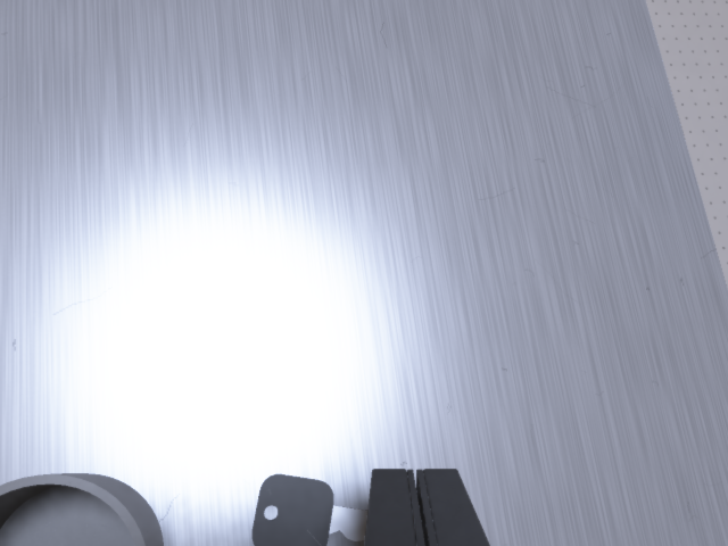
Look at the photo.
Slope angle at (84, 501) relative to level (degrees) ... 0
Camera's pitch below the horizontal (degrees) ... 71
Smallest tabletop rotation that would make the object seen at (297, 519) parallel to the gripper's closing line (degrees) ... 9
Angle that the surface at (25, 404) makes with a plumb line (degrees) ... 90
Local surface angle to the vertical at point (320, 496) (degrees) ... 90
